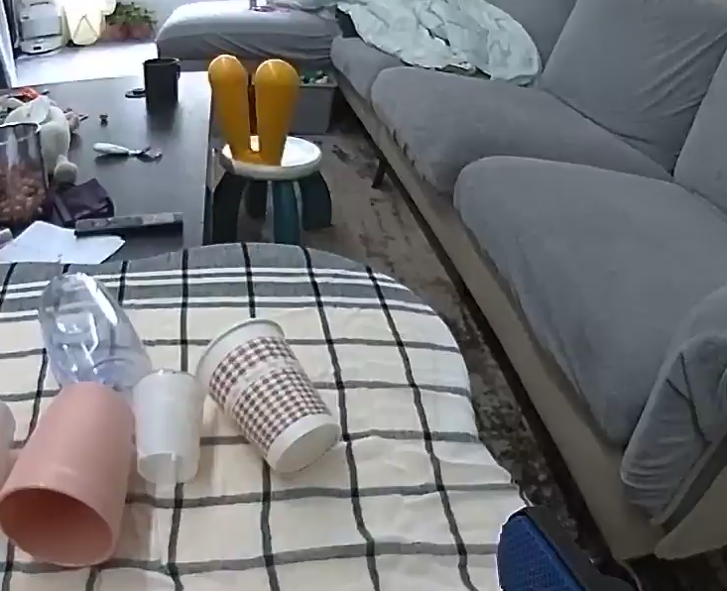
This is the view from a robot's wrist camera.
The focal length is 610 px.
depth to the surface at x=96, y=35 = 409.6 cm
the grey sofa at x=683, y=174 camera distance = 131.3 cm
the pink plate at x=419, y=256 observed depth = Not in frame
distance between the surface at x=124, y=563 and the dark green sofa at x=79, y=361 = Not in frame
